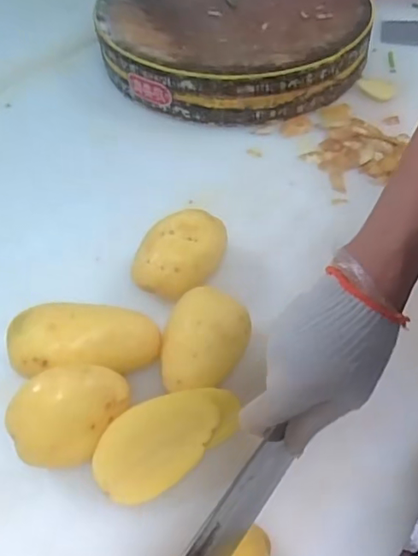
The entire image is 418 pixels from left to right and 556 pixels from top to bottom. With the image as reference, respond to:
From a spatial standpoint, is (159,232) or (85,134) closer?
(159,232)

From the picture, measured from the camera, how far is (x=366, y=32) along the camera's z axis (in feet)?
2.705

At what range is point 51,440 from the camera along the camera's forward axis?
44.1cm

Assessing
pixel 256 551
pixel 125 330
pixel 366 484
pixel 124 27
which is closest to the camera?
pixel 256 551

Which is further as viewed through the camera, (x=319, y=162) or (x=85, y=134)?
(x=85, y=134)

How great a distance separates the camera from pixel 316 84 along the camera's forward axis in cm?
79.1

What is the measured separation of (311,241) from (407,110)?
1.044 ft

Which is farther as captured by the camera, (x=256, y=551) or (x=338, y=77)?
(x=338, y=77)

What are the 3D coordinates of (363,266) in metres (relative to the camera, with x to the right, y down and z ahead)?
(0.101, -0.007, 0.342)

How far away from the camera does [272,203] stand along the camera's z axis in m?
0.698

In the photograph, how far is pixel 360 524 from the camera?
42.6 centimetres

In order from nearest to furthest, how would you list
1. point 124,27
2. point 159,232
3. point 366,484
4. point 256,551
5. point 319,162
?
point 256,551 → point 366,484 → point 159,232 → point 319,162 → point 124,27

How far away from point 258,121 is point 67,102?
30.5cm

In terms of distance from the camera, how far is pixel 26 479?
0.481 metres

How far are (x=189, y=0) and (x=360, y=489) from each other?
0.824 m

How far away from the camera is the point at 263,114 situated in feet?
2.631

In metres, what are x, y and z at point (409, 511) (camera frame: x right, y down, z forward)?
(0.170, 0.197, 0.432)

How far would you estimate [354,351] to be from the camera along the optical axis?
1.080 ft

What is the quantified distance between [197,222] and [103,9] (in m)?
0.506

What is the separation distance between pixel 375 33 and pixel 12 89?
2.101 feet

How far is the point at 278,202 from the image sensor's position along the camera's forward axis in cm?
69.8

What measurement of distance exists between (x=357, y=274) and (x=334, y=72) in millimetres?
555

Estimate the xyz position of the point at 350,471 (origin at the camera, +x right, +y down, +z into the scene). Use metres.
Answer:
(0.122, 0.167, 0.445)
